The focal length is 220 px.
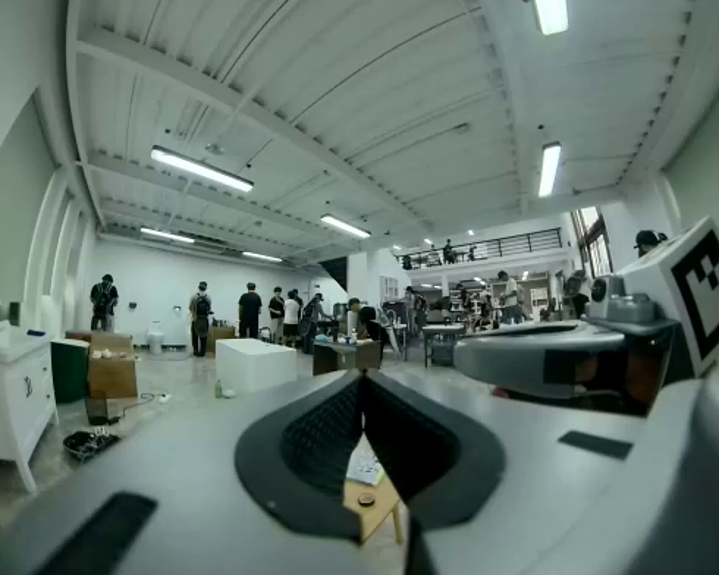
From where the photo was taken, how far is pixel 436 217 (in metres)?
4.13

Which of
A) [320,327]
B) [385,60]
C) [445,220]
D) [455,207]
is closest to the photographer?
[385,60]

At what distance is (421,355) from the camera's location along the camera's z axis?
4.71m

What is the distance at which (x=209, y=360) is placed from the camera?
4121mm

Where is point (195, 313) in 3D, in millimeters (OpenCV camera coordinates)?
(-3622, 634, 4278)

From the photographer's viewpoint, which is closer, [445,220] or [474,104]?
[474,104]

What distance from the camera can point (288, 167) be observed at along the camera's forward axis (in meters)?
2.50

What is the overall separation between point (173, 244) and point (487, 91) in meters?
6.35

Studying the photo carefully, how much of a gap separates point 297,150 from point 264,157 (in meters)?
0.64

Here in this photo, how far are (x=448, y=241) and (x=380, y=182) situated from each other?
2535 mm

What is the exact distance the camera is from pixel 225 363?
303.9 centimetres

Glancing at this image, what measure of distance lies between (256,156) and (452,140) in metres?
2.28

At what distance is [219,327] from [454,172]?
19.150 feet

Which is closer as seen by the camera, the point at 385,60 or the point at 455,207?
the point at 385,60

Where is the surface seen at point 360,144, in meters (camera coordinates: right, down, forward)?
(0.006, -1.562, 2.119)

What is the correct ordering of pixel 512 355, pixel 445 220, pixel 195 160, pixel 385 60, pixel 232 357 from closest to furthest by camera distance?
1. pixel 512 355
2. pixel 385 60
3. pixel 195 160
4. pixel 232 357
5. pixel 445 220

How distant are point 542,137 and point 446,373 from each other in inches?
146.75

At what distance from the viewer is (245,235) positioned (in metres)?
4.90

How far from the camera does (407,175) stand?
106.76 inches

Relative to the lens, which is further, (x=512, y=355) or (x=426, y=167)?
(x=426, y=167)

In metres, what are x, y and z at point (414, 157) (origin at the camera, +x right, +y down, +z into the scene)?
(0.665, -1.555, 2.338)

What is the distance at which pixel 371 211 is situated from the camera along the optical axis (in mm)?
3876

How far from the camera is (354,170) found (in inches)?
100.78
